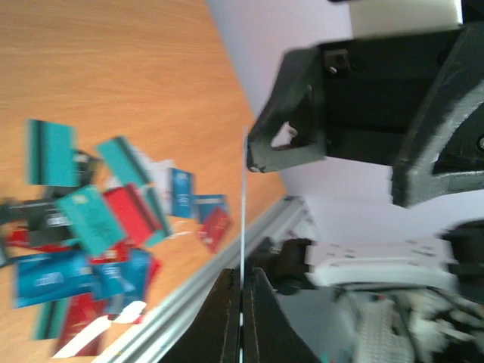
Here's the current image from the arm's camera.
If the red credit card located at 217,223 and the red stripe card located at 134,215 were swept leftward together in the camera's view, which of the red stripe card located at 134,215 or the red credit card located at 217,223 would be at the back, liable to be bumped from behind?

the red credit card

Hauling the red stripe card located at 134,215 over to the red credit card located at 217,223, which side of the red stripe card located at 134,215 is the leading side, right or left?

right

